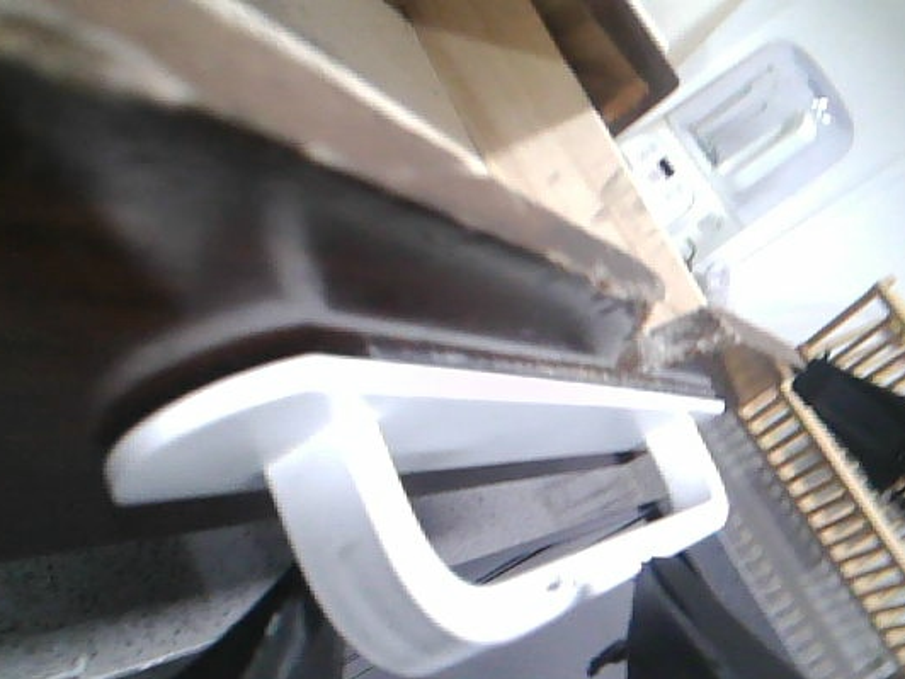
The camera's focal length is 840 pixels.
Input: sideways + vertical offset from gripper axis to the white handle at (387, 591)
No need to be exact.
Output: left: 1 cm and up: 2 cm
